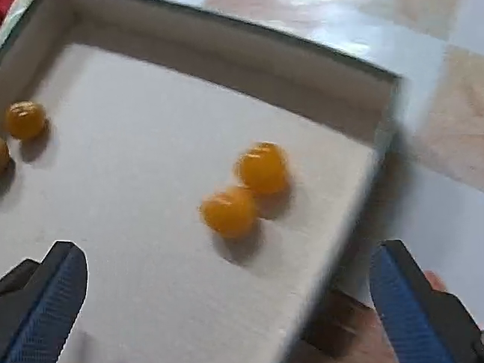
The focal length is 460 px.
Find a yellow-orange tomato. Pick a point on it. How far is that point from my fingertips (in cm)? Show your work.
Where the fingertips would meet: pixel (230, 256), depth ≈ 12.9 cm
Yellow-orange tomato: pixel (260, 167), depth ≈ 18.6 cm
Forward = object depth - fingertip depth = 18.6 - 12.9 = 5.7 cm
Right of the fingertips ≈ 1.3 cm
Down from the fingertips ≈ -2.1 cm
Total distance = √(forward² + right² + down²) = √(5.7² + 1.3² + (-2.1)²) = 6.2 cm
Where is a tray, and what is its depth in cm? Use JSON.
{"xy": [152, 93], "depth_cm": 23.6}
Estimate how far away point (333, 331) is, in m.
0.17
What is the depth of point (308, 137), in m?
0.20
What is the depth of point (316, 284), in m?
0.15
